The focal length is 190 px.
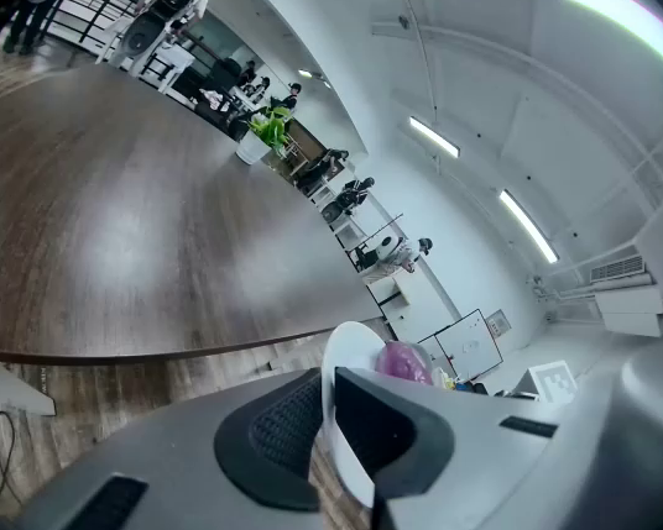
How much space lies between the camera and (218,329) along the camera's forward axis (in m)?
0.18

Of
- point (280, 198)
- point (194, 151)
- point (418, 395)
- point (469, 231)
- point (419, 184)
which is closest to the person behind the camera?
point (418, 395)

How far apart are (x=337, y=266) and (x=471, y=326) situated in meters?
3.35

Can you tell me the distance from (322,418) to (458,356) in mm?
3817

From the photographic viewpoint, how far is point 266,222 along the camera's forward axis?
0.45 m

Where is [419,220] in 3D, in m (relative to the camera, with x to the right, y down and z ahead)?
(1.945, -0.999, 3.902)

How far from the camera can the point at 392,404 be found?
0.204ft

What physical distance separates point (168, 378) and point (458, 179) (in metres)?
5.04

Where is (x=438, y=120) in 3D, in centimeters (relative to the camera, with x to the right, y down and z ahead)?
(201.2, -275.7, 281.7)

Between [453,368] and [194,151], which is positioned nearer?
[194,151]

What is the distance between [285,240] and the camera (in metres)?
0.48

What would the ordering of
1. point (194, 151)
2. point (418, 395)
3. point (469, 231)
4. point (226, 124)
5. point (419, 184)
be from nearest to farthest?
1. point (418, 395)
2. point (194, 151)
3. point (226, 124)
4. point (469, 231)
5. point (419, 184)

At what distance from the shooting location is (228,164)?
1.533ft

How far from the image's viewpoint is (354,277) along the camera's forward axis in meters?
0.86

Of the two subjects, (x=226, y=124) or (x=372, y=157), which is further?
(x=372, y=157)

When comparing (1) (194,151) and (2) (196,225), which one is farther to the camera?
(1) (194,151)

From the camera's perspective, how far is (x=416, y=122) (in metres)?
2.85

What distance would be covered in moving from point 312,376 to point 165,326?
15.0 cm

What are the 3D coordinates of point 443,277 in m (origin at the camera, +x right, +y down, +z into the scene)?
(2.318, 0.230, 3.561)

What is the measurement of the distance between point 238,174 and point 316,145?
5.18 metres

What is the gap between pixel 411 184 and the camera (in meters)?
4.08

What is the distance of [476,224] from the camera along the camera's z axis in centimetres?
340.5

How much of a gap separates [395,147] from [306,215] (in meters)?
4.85
